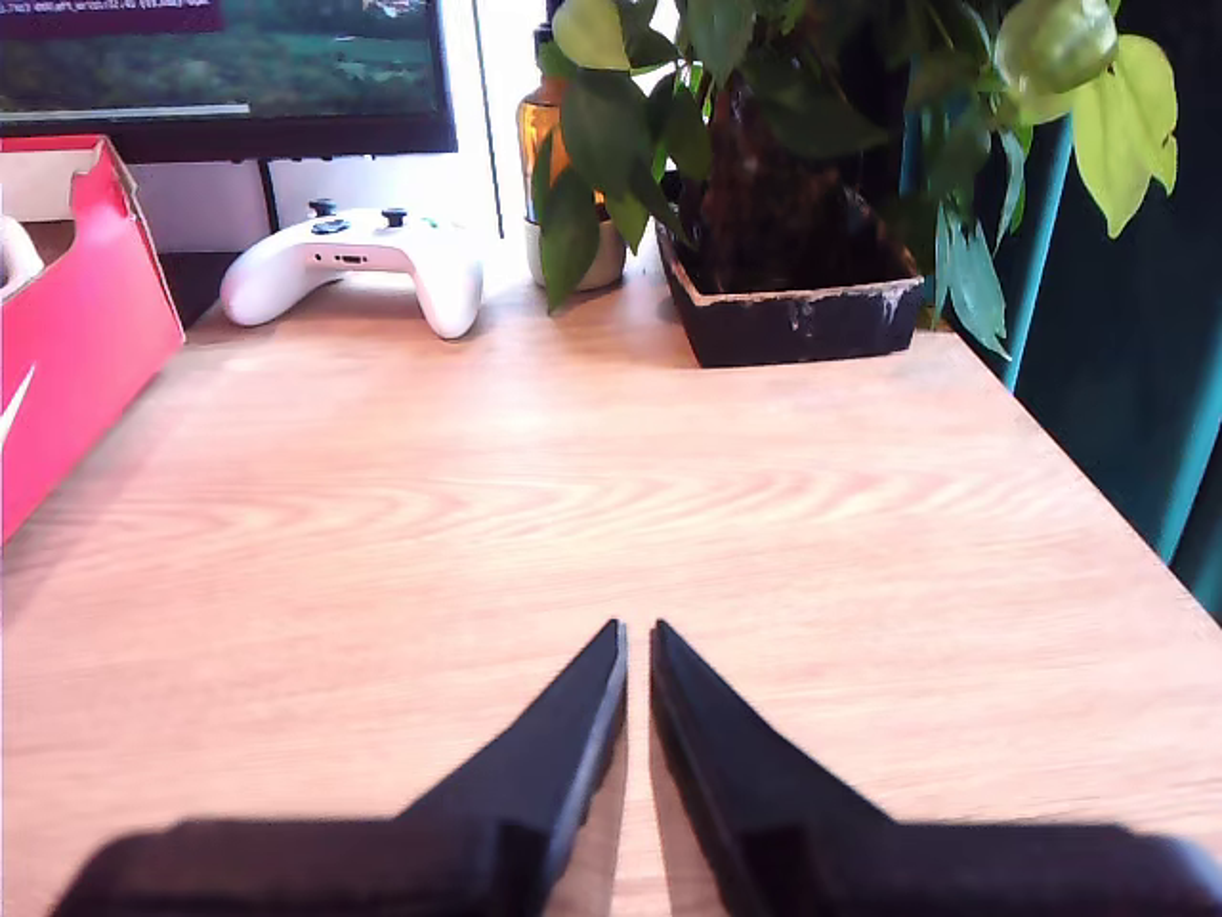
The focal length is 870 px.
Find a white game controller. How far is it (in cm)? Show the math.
Position in the image: (329, 247)
Edge pixels: (237, 260), (481, 276)
Size in the image = sqrt((481 - 237)^2 + (276 - 260)^2) = 245 px
Real size: about 14.7 cm
Depth = focal length * real size / size in the image = 870 * 14.7 / 245 = 52.2 cm
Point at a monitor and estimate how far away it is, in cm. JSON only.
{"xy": [188, 81], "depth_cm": 40.6}
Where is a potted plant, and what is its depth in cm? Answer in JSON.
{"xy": [791, 109], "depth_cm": 39.9}
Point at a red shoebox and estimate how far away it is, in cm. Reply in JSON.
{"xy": [90, 329], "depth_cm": 40.1}
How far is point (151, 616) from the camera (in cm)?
31.9
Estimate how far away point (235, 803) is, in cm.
25.3
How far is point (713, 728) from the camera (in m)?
0.095
